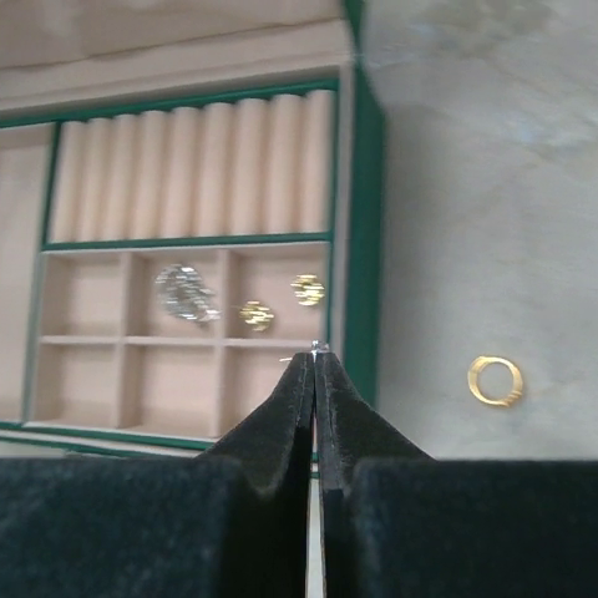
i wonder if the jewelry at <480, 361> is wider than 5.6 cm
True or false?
false
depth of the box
24.7 cm
